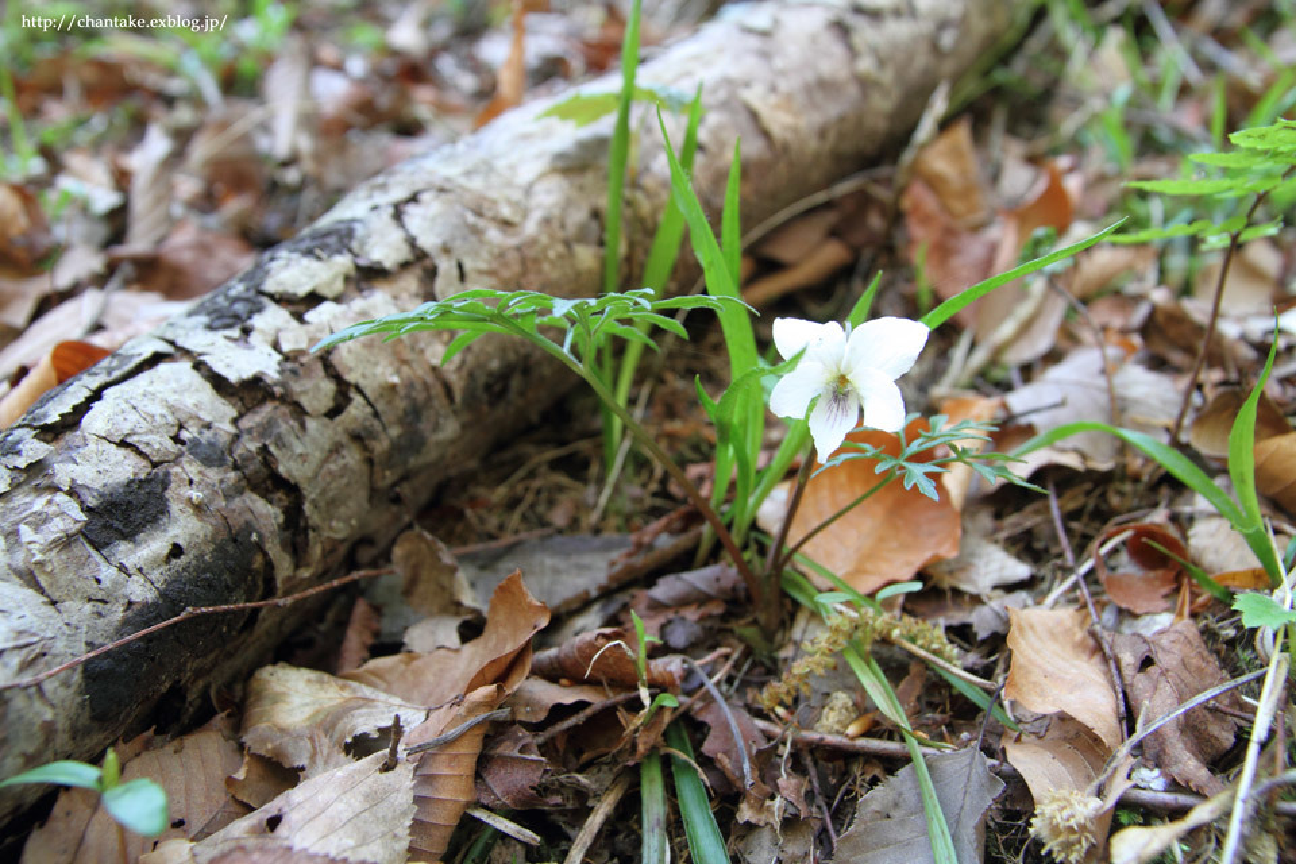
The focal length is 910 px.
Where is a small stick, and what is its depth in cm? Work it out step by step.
Pixel: (458, 731)
Opposite edges: (405, 753), (512, 709)
Apparent size = √((512 − 405)² + (753 − 709)²) = 116 px
True size ≈ 1.5 cm
Depth = focal length × true size ÷ apparent size = 910 × 1.5 ÷ 116 = 11.8 cm
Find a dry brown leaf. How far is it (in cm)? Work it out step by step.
Pixel: (467, 660)
Opposite edges: (348, 679), (548, 614)
Apparent size = √((548 − 348)² + (679 − 614)²) = 210 px
True size ≈ 3.0 cm
Depth = focal length × true size ÷ apparent size = 910 × 3.0 ÷ 210 = 13.0 cm
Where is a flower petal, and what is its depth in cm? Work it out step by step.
Pixel: (886, 346)
Opposite edges: (847, 354), (930, 331)
Apparent size = √((930 − 847)² + (354 − 331)²) = 86 px
True size ≈ 1.0 cm
Depth = focal length × true size ÷ apparent size = 910 × 1.0 ÷ 86 = 10.6 cm
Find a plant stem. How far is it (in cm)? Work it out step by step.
Pixel: (1214, 313)
Opposite edges: (1171, 443), (1289, 168)
Apparent size = √((1289 − 1171)² + (443 − 168)²) = 299 px
True size ≈ 4.4 cm
Depth = focal length × true size ÷ apparent size = 910 × 4.4 ÷ 299 = 13.4 cm
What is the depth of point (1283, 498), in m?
0.139
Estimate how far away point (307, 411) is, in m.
0.136
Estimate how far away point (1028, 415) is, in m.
0.164
